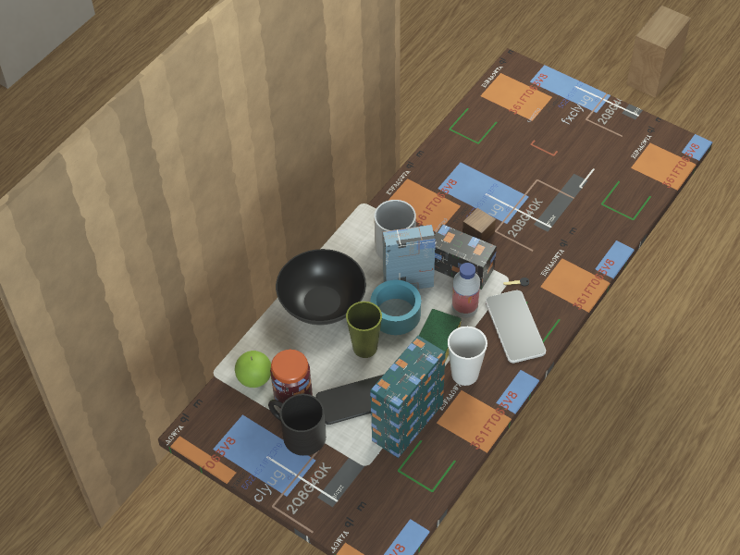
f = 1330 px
[INFO] sensor-to-box near (407, 396) distance: 2.3 meters.
[INFO] dist the phone near (347, 400) to the mug near (302, 423): 0.1 meters.
[INFO] measured depth of the phone near (347, 400): 2.5 meters.
[INFO] the mug near (302, 423) range from camera: 2.5 meters.
[INFO] the box near (407, 396) to the spot at (298, 309) dist: 0.4 meters.
[INFO] the spot at (141, 57) camera depth: 4.1 meters.
[INFO] d(the spot at (573, 426), the spot at (463, 285)): 0.9 meters.
[INFO] point-to-point distance the spot at (438, 550)–the spot at (141, 57): 1.8 meters.
